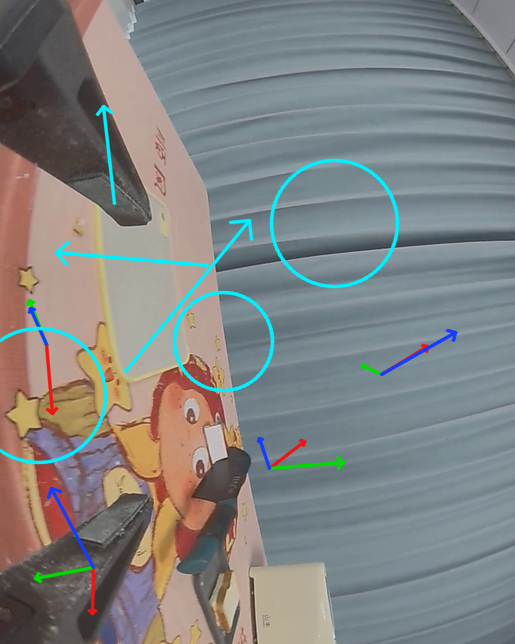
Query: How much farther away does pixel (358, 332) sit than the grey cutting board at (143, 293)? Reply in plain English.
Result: About 83 centimeters further away.
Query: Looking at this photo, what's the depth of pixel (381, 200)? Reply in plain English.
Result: Its depth is about 125 centimeters.
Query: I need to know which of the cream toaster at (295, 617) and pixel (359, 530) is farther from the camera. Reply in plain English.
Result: pixel (359, 530)
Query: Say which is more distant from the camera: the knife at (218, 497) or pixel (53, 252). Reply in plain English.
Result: The knife at (218, 497), by depth.
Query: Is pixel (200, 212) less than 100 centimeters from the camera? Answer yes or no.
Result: Yes
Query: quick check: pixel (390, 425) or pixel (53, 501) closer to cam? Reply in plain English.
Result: Pixel (53, 501).
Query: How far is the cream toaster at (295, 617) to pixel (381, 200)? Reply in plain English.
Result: I get 152 centimeters.
